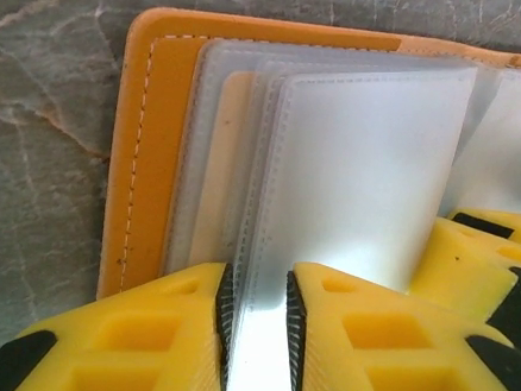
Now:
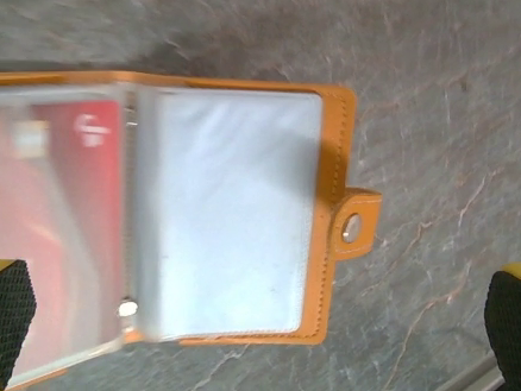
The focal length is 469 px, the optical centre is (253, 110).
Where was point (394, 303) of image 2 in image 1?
hidden
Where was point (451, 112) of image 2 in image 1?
out of view
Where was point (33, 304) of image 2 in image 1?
on the gripper
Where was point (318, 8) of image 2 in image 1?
out of view
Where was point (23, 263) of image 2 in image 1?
on the gripper
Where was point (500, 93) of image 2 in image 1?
out of view
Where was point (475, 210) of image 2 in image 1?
out of view
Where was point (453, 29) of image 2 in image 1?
out of view
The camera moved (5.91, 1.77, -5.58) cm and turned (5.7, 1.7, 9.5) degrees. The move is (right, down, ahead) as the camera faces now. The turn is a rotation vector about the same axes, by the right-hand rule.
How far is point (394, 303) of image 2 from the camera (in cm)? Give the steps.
Match in image 1: hidden, so can't triangulate
Depth: about 29.0 cm
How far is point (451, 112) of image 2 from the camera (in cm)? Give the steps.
Match in image 1: out of view, so can't triangulate
Depth: about 28.7 cm
